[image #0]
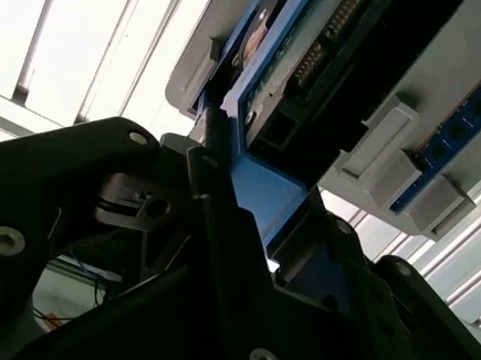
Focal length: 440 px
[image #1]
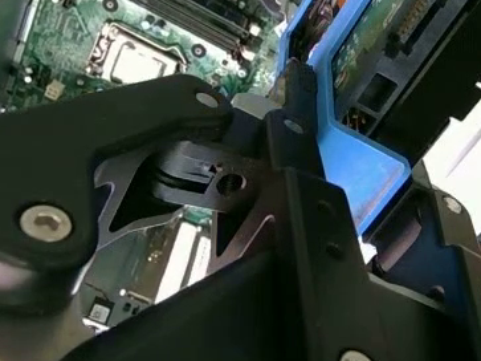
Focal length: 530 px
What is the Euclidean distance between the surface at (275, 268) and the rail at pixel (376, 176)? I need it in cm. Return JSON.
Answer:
{"value_cm": 5.4}
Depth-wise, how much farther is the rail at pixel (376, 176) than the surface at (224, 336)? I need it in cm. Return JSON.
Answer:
{"value_cm": 5.7}
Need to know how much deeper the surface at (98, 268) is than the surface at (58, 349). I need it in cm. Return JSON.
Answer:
{"value_cm": 35.5}
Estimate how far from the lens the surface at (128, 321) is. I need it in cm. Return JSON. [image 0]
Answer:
{"value_cm": 6.7}
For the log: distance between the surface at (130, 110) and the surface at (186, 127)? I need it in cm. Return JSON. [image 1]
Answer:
{"value_cm": 1.0}
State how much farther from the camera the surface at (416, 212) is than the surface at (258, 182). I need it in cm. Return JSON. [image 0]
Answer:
{"value_cm": 17.7}
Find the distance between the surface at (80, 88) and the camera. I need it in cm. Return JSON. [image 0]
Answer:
{"value_cm": 26.5}
